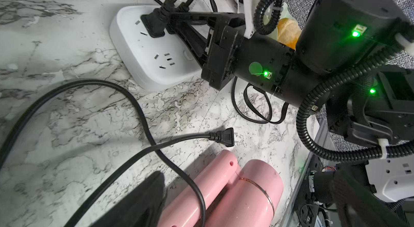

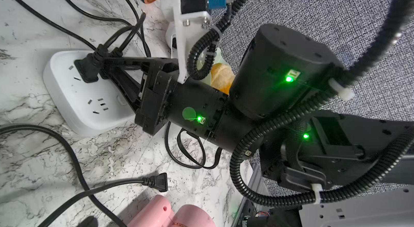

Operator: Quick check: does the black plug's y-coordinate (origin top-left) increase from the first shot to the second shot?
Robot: yes
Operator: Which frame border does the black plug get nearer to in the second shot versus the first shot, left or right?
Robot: left
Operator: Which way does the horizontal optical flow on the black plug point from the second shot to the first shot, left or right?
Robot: right
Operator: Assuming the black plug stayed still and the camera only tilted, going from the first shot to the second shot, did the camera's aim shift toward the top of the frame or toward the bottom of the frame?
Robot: toward the top of the frame
